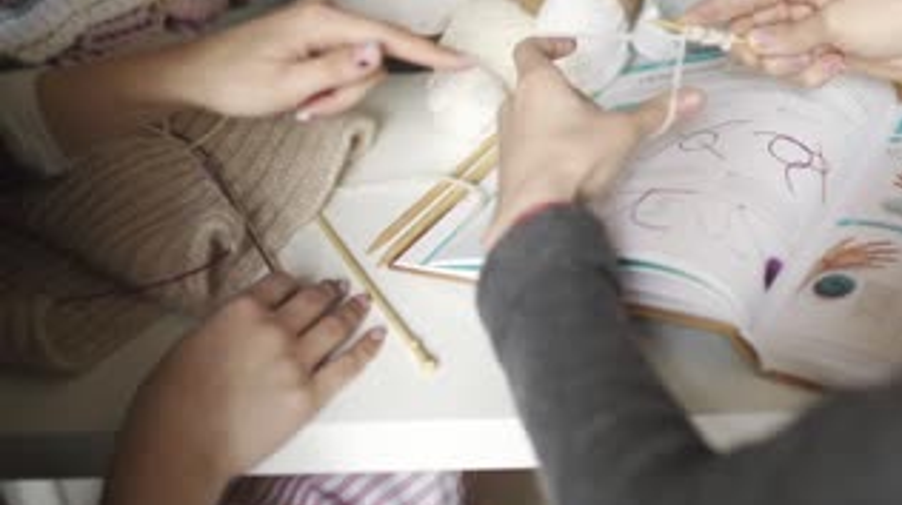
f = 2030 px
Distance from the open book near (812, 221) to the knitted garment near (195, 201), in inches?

13.5 in

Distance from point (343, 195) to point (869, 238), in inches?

12.3 in

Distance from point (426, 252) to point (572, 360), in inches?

7.9 in

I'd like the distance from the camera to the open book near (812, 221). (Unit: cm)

113.9 cm

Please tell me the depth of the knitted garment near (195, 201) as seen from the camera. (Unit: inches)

44.0 in

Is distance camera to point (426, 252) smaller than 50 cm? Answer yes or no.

no

